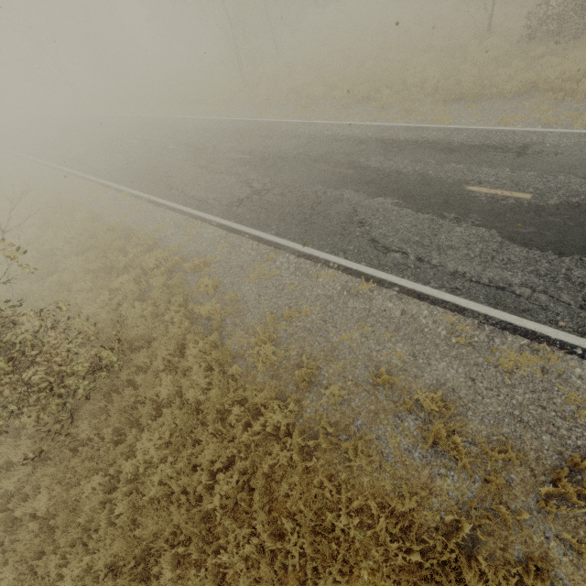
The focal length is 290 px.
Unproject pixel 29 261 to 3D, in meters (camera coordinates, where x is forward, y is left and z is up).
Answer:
(11.76, 10.56, 1.27)

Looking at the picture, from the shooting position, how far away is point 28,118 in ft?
114

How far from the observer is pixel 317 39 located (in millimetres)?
23578

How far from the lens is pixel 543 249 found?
6.17 metres

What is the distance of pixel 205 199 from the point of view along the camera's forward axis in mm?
11359

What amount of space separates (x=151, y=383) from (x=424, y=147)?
10.7 meters

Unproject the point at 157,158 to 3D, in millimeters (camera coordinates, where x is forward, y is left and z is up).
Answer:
(15273, 7040, 6992)

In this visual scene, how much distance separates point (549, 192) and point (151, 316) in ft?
35.1

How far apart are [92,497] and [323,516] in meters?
4.20

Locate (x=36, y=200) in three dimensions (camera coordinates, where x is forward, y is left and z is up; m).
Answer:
(14.98, 13.13, 4.71)

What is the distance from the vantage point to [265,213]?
9.68 meters

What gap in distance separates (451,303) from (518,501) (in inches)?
131

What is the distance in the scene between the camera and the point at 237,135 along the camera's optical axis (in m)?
14.6

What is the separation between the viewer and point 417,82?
13586mm

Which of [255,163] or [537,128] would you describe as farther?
[255,163]

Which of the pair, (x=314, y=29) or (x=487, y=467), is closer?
(x=487, y=467)

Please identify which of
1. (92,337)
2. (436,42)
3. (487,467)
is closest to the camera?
(487,467)

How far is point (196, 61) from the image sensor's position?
1203 inches

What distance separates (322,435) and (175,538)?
112 inches

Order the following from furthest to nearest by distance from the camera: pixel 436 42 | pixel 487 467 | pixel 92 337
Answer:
pixel 436 42 > pixel 92 337 > pixel 487 467

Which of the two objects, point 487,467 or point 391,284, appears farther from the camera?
point 391,284

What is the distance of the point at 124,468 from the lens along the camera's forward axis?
561 cm

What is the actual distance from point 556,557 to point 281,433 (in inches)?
155
